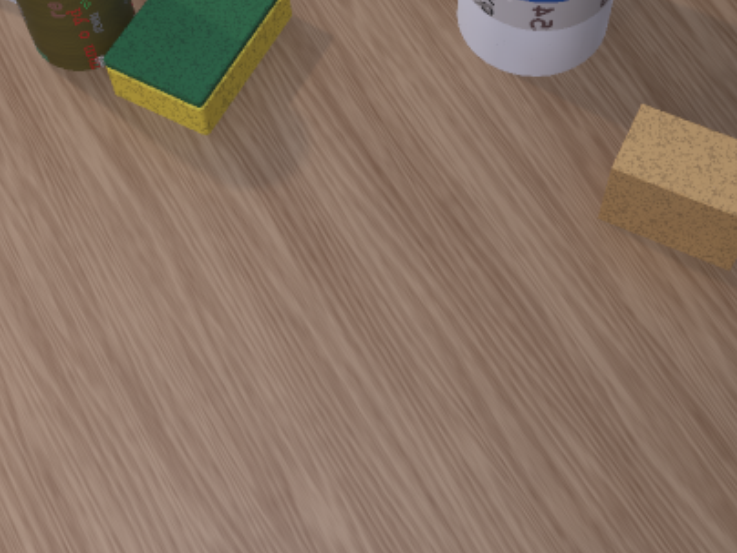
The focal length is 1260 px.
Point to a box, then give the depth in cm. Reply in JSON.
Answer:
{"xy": [686, 187], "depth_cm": 63.2}

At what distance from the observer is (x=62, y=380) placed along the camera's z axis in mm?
648

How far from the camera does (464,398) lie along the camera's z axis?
637 millimetres

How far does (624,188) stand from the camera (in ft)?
2.13

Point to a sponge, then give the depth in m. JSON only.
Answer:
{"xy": [199, 35], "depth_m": 0.706}

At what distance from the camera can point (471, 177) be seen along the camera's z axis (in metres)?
0.70
